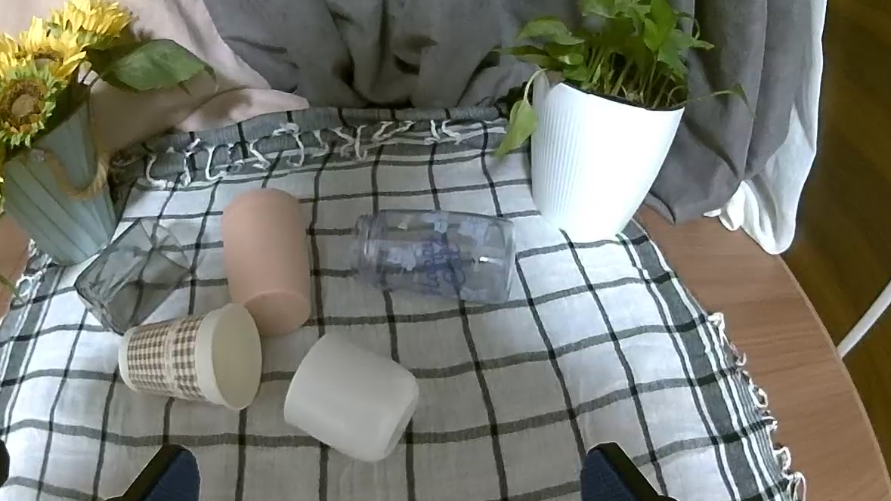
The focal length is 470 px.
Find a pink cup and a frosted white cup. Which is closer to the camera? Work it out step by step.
Pink cup: pixel (265, 253), depth ≈ 33.9 cm
Frosted white cup: pixel (353, 400), depth ≈ 26.2 cm
Comparison: 26.2 < 33.9
Answer: frosted white cup
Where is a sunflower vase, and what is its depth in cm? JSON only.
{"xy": [51, 195], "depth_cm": 35.4}
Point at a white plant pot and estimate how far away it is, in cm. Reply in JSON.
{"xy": [597, 150], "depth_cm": 33.9}
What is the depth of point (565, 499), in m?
0.270
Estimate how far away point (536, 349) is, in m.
0.345
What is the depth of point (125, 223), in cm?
47.2
